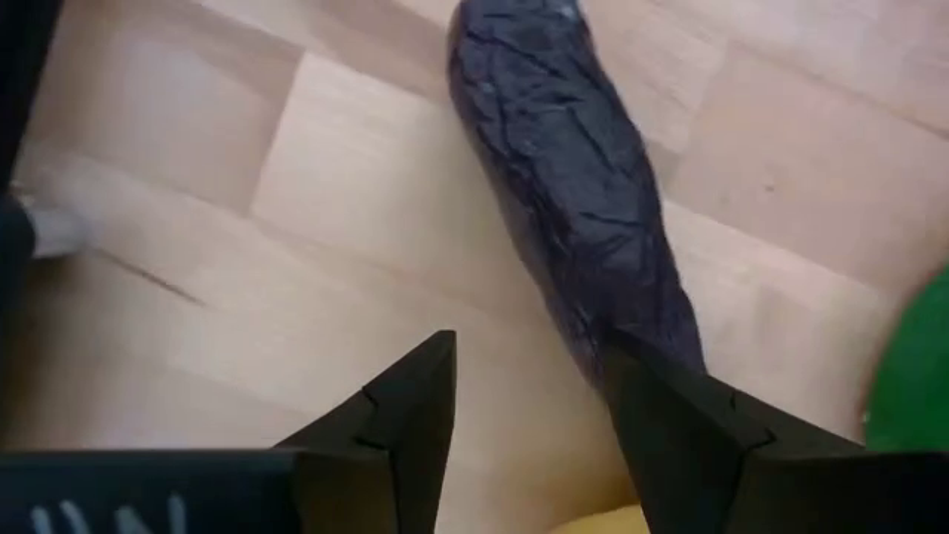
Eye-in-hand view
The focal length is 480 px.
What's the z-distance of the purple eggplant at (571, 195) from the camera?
9.7 centimetres
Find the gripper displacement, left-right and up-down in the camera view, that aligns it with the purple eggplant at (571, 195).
Right by 0.9 centimetres and up by 3.7 centimetres
